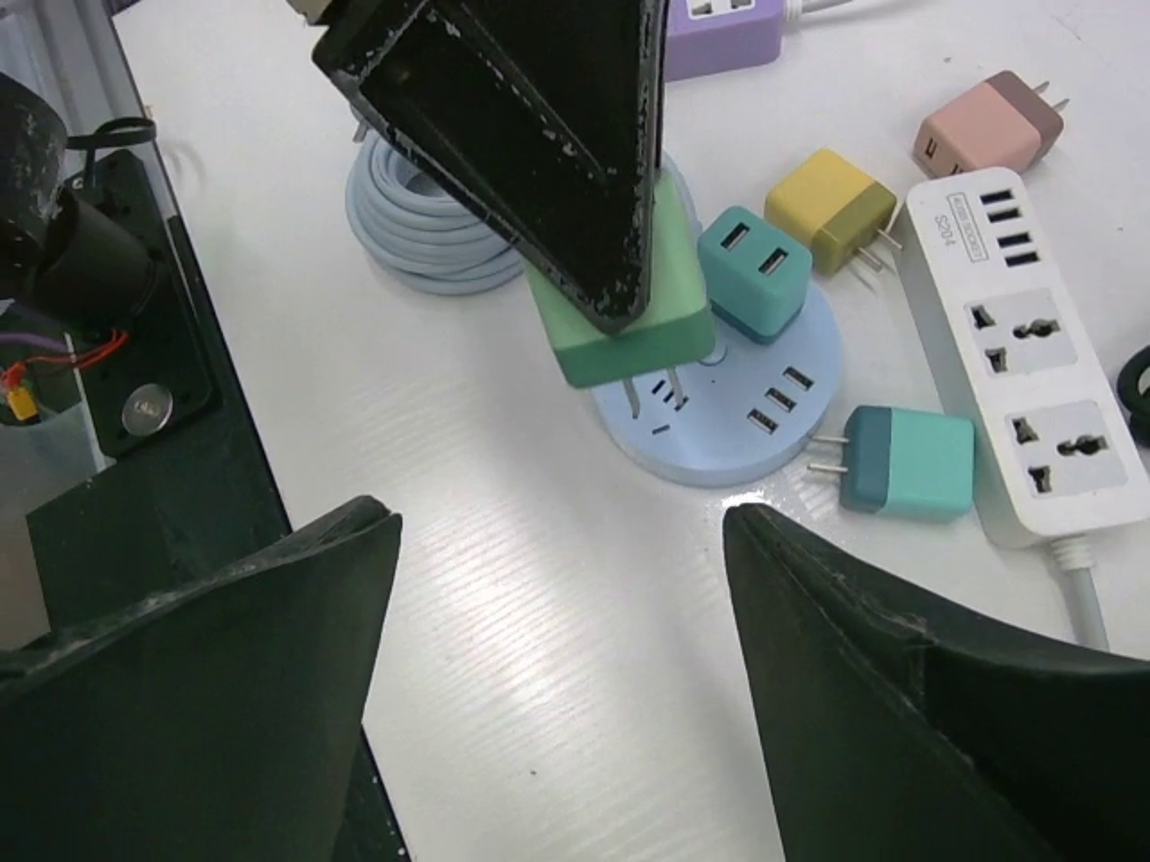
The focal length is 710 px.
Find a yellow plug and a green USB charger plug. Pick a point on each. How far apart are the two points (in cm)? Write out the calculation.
Yellow plug: pixel (829, 205), depth: about 31.4 cm
Green USB charger plug: pixel (908, 458), depth: about 27.5 cm
Offset across the image: about 11.3 cm
Depth offset = 31.4 - 27.5 = 3.9 cm
Straight-line distance = sqrt(offset across the image^2 + depth offset^2) = sqrt(11.3^2 + 3.9^2) = 12.0 cm
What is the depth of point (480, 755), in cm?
29.7
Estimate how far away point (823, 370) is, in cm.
28.9
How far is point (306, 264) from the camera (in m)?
0.394
